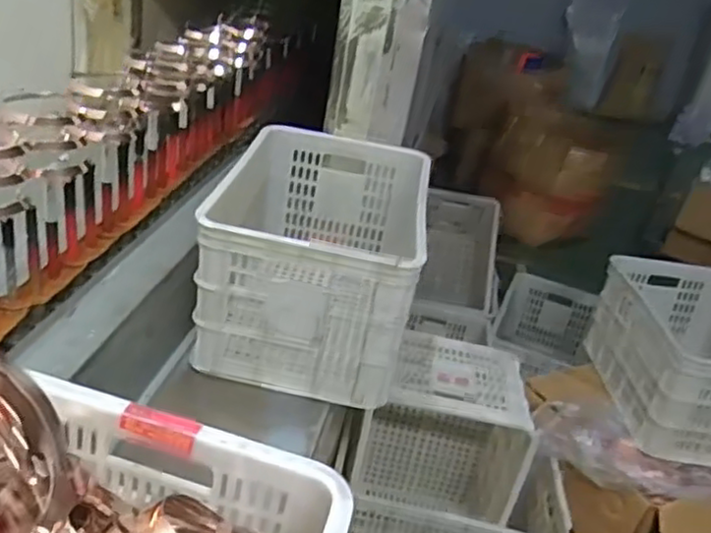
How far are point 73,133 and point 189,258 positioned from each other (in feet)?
0.972

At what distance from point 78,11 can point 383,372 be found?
1048 millimetres

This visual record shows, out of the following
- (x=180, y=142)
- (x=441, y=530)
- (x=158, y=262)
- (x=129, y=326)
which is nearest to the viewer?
(x=129, y=326)

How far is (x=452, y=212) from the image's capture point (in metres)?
2.507

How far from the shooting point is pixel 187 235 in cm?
115.3

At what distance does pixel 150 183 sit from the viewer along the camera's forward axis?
4.066ft

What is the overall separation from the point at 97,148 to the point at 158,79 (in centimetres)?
21.6

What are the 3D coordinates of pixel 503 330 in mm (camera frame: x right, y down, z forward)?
(566, 247, 2670)

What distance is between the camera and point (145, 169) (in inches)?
47.57

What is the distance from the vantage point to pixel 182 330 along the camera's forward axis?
1.153 metres

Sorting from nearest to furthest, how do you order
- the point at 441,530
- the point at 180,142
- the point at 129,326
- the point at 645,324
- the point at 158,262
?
the point at 129,326
the point at 158,262
the point at 180,142
the point at 441,530
the point at 645,324

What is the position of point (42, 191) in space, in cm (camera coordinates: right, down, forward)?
(-41.6, -10.0, 88.8)

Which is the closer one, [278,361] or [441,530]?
[278,361]

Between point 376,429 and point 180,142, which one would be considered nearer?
point 180,142

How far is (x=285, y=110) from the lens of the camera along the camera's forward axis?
2.292 meters

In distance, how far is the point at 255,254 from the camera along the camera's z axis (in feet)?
3.358

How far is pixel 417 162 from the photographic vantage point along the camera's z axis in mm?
1433

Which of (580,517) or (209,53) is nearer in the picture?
(209,53)

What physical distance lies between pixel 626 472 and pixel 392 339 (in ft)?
2.420

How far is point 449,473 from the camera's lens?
5.999ft

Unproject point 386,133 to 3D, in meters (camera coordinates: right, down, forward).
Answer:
(0.067, -0.287, 1.483)

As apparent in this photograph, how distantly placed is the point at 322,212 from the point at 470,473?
805 millimetres

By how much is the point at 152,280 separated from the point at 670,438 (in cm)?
123.6
